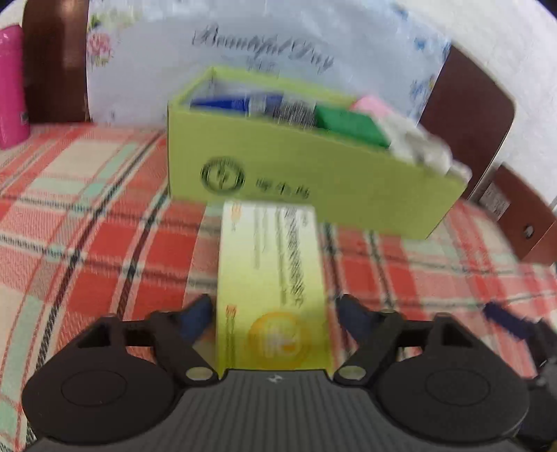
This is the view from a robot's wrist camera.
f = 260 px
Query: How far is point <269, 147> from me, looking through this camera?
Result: Point <269, 147> has a depth from the camera of 17.8 centimetres.
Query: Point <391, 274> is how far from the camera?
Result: Point <391, 274> sits 22.0 centimetres from the camera.
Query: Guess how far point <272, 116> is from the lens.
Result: The z-distance from the camera to point <272, 116> is 21.5 centimetres.
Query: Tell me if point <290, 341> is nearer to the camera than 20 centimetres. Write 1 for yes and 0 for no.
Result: 1
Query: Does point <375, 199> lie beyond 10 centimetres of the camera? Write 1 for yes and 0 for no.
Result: 1
